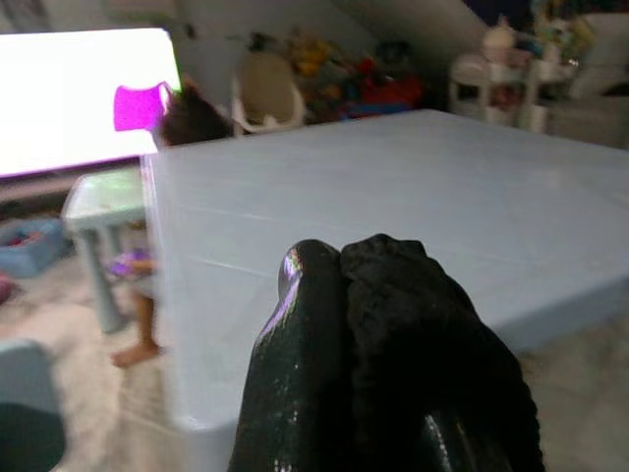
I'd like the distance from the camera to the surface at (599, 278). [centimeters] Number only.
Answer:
33.7
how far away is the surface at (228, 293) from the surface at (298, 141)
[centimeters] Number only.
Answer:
61.5
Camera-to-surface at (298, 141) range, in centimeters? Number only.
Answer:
89.2
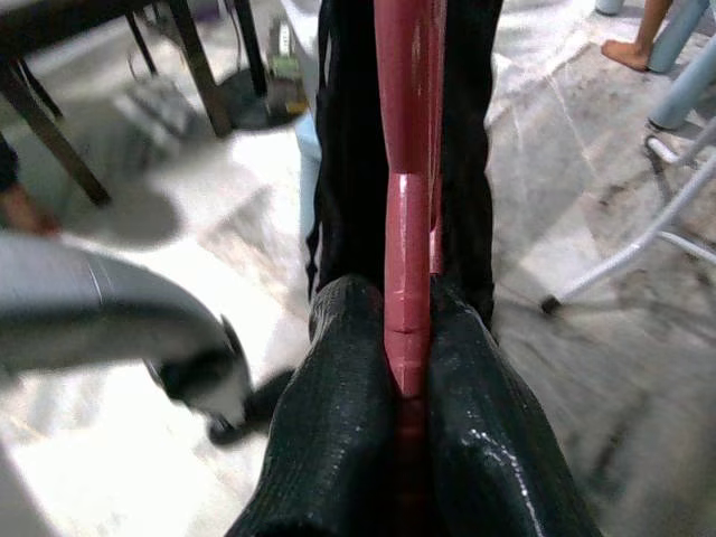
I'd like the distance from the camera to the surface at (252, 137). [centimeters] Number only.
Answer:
120.0
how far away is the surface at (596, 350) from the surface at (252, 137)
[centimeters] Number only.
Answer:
95.2
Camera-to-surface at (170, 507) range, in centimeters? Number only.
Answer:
72.7
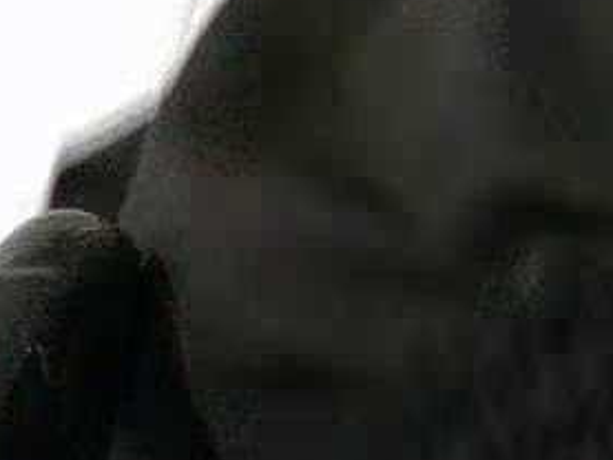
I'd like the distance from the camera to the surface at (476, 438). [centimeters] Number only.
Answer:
7.5
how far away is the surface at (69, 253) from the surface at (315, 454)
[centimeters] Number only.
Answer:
2.9
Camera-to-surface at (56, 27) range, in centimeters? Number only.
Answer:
26.6
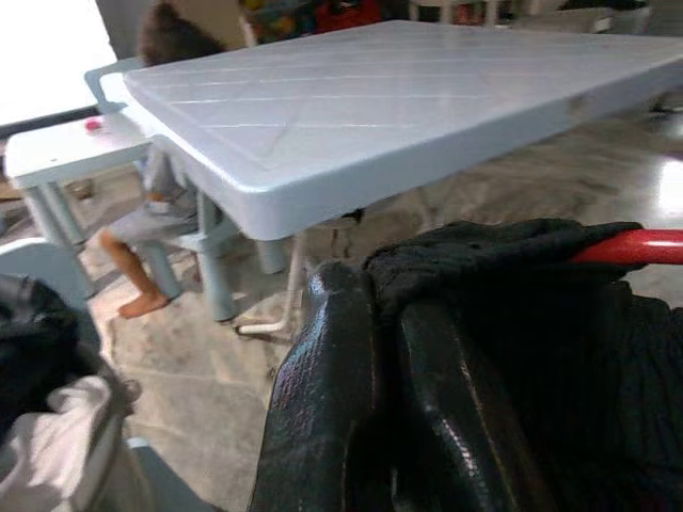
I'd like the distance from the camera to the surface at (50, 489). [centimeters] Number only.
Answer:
30.1
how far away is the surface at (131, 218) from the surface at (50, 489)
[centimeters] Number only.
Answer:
95.7
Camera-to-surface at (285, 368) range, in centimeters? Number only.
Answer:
6.6
